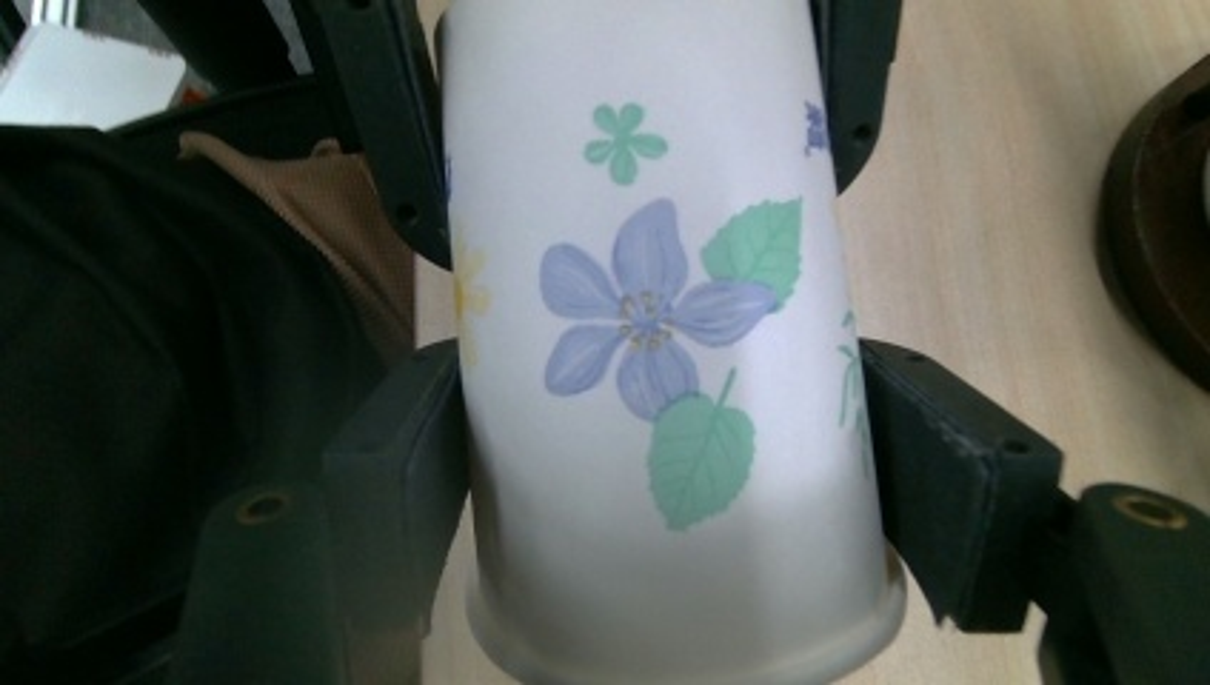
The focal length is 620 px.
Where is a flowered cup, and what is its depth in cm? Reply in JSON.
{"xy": [686, 563], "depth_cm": 5.9}
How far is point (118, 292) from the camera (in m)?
0.208
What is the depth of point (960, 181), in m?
0.164
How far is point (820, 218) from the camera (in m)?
0.065
